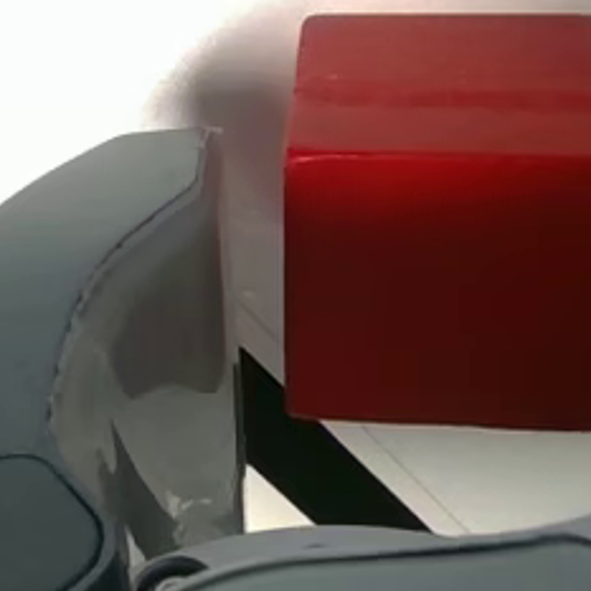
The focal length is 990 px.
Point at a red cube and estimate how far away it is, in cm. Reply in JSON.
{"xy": [473, 168], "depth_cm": 10.2}
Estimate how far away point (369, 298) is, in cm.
11.2
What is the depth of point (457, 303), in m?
0.110
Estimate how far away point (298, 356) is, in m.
0.118
